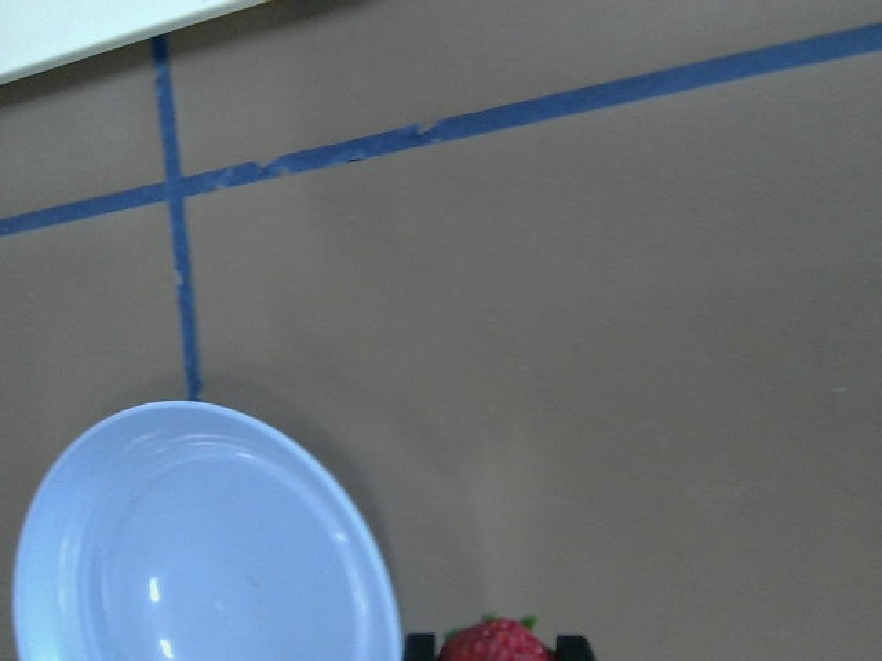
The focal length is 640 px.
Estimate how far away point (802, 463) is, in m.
0.235
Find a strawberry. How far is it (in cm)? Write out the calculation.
Position in the image: (500, 639)
Edge pixels: (447, 639), (538, 639)
Span in the image = 538 - 447 = 91 px
Physical span ~ 2.2 cm
Distance = focal length * physical span / span in the image = 640 * 2.2 / 91 = 15.5 cm
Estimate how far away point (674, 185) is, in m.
0.248
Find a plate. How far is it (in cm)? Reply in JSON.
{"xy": [188, 536], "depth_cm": 30.6}
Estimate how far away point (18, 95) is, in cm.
34.6
